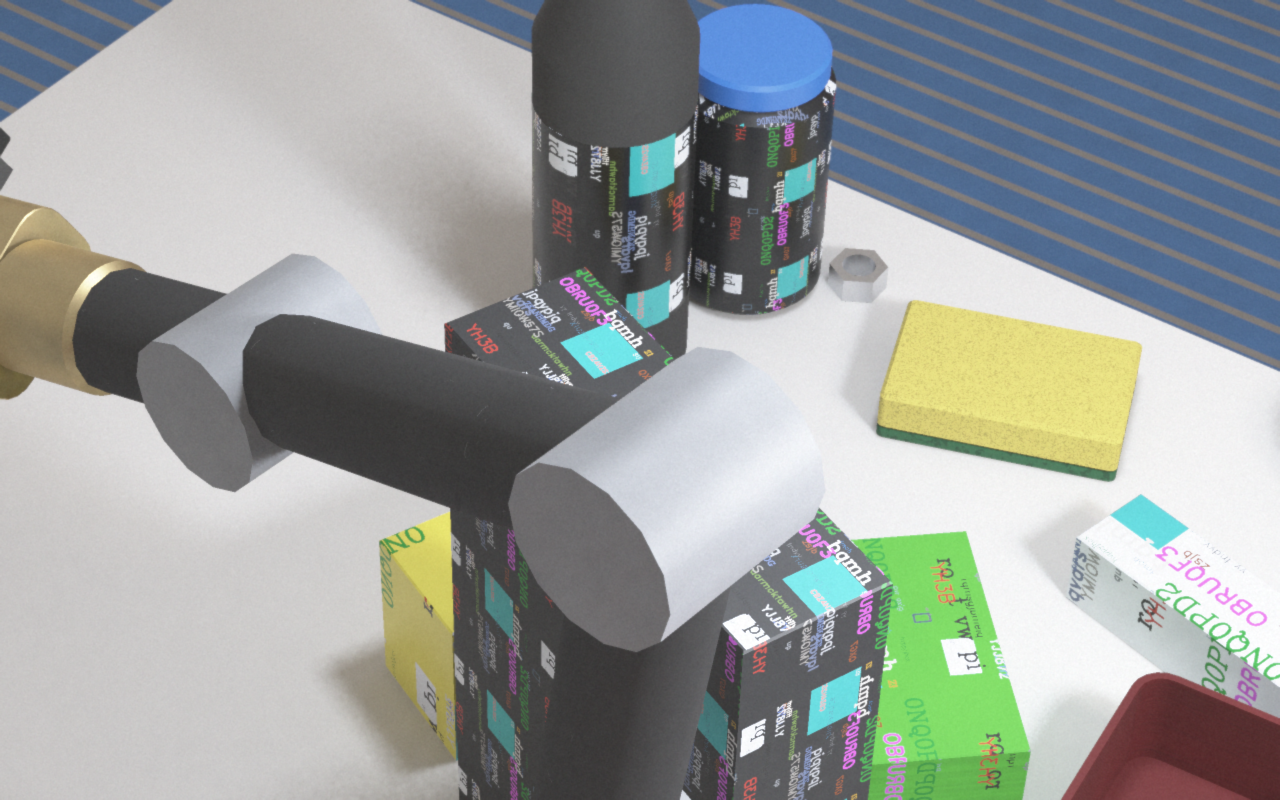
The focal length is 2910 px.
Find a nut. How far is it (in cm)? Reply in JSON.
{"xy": [862, 283], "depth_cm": 145.0}
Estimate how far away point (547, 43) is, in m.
1.289
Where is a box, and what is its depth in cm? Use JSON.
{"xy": [942, 680], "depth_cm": 117.5}
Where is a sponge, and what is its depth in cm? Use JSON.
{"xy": [1009, 390], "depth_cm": 137.3}
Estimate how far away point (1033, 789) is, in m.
1.229
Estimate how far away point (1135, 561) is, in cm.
127.3
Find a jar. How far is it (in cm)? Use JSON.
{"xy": [760, 158], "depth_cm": 137.6}
